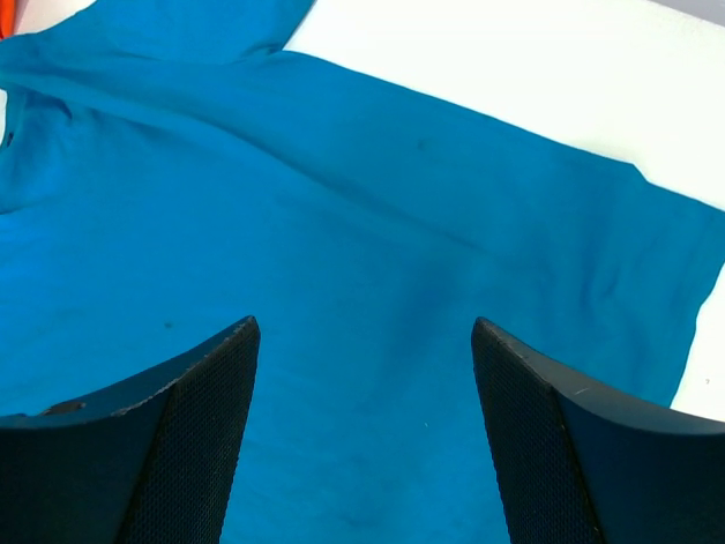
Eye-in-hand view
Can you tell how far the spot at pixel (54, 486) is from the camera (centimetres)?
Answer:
Roughly 5.8 cm from the viewpoint.
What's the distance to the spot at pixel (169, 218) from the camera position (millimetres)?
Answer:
Roughly 383 mm from the viewpoint.
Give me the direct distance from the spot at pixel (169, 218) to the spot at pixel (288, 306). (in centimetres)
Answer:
Somewhere around 13.1 cm.
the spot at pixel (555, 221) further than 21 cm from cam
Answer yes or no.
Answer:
yes
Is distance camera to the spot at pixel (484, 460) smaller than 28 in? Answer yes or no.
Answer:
yes
